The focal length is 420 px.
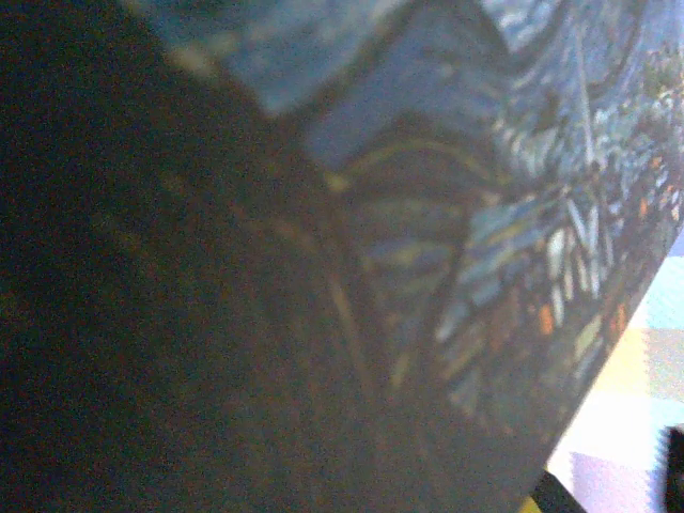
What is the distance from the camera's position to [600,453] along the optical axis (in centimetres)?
54.7

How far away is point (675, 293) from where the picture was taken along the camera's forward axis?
50.4 centimetres

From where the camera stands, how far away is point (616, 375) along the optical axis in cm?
53.9

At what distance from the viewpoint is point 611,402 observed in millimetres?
541

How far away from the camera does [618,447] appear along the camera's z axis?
0.535m

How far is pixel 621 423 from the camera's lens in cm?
53.4

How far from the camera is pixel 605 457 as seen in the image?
54.3 cm

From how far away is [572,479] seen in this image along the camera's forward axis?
1.850 ft
